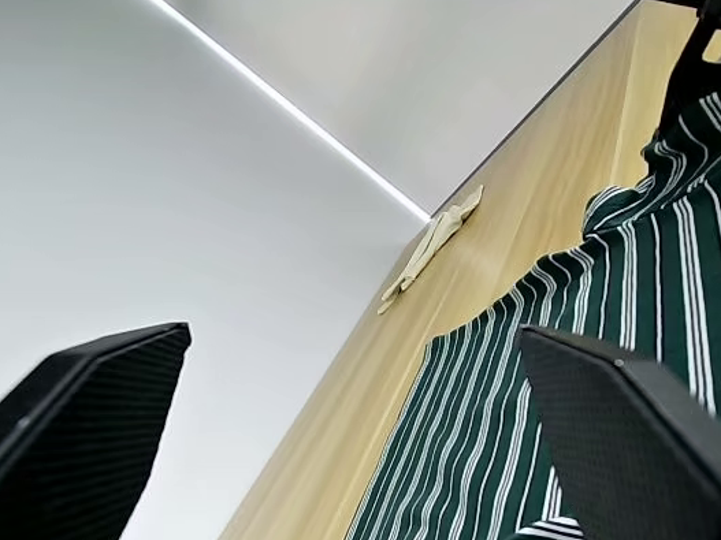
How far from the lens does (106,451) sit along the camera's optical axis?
2.55 inches

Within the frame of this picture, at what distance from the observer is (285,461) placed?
642 mm

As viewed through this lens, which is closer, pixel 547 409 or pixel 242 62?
pixel 547 409

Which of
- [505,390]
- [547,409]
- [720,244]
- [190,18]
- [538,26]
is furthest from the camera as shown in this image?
[190,18]

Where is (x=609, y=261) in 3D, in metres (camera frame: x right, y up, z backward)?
(0.163, 0.005, -0.281)

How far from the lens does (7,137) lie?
2.380 feet

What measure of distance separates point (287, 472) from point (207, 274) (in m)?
0.399

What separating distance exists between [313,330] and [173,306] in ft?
0.905

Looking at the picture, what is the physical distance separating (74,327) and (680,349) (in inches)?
29.08

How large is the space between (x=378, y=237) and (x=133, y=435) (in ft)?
3.228

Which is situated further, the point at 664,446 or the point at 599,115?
the point at 599,115

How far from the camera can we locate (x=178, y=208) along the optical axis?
2.696 ft

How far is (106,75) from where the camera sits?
881 mm

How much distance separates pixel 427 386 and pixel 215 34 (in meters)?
1.069

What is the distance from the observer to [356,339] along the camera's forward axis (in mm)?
831

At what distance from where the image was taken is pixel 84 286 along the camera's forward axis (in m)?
0.664

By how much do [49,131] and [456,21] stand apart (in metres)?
0.813

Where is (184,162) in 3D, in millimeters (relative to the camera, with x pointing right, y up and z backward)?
(-377, 230, -877)

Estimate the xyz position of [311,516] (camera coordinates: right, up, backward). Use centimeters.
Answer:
(-5.3, -26.5, -43.4)

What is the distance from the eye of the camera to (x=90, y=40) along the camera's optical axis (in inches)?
35.61

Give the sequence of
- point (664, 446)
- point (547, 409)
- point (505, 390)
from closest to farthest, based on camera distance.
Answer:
point (664, 446) → point (547, 409) → point (505, 390)

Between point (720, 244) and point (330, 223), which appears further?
point (330, 223)

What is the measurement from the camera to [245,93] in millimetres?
1051
